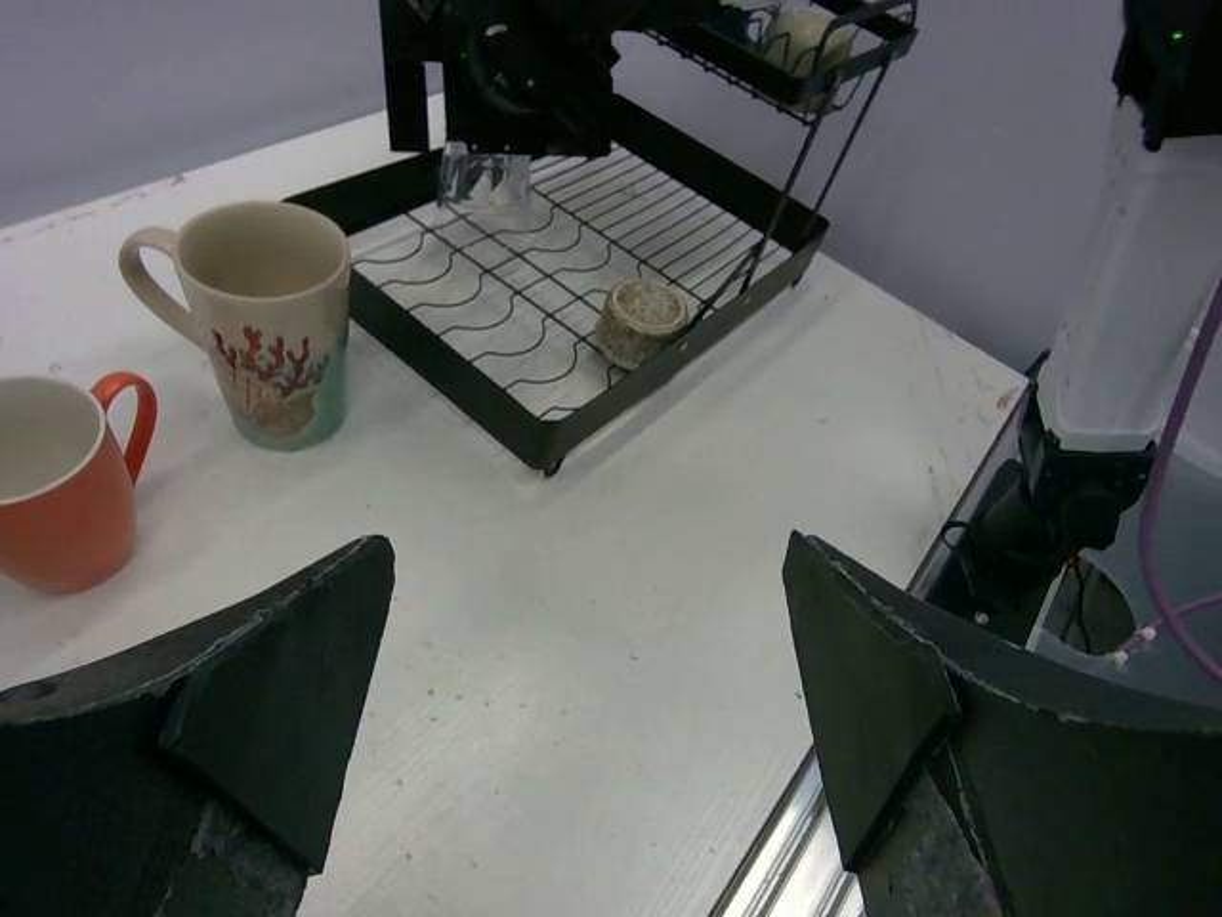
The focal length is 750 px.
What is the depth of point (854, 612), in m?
0.107
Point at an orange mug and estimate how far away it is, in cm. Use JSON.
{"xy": [48, 434], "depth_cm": 38.6}
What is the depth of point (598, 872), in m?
0.380
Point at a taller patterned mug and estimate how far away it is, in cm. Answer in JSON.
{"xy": [264, 266], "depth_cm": 46.0}
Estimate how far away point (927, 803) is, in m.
0.088
